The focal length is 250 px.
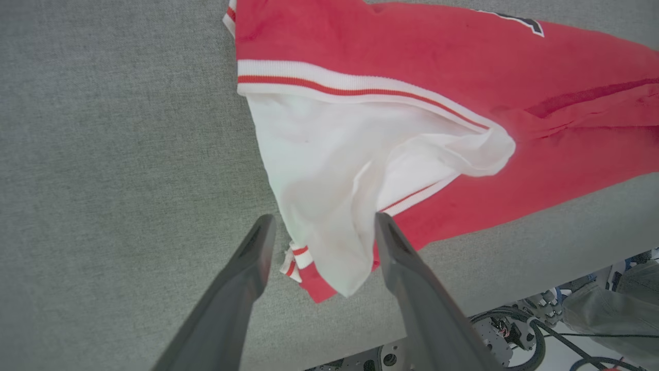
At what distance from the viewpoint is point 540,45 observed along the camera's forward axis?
0.193m

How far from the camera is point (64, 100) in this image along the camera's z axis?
0.145 metres

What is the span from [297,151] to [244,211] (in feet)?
0.190

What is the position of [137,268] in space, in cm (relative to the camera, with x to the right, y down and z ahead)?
(-12.7, 6.0, 16.4)

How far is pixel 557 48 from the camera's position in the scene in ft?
0.648

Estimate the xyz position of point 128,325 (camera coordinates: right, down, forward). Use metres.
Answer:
(-0.140, 0.103, 0.169)

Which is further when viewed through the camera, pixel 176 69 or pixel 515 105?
pixel 515 105

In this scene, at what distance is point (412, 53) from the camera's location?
16.3 cm

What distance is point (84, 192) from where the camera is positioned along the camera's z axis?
0.502ft

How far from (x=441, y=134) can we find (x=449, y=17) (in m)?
0.078

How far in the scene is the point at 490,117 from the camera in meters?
0.190

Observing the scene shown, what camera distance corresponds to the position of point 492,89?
189 mm

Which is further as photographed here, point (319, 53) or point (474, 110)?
point (474, 110)

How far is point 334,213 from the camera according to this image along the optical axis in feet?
0.528

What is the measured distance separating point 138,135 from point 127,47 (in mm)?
53

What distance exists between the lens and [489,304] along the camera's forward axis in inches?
9.59

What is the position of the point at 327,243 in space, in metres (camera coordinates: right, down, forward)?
(-0.001, 0.041, 0.161)

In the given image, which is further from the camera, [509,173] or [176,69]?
[509,173]

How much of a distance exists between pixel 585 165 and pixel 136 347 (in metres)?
0.401

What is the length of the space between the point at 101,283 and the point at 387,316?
0.217 metres

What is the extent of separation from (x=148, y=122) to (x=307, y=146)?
0.332ft
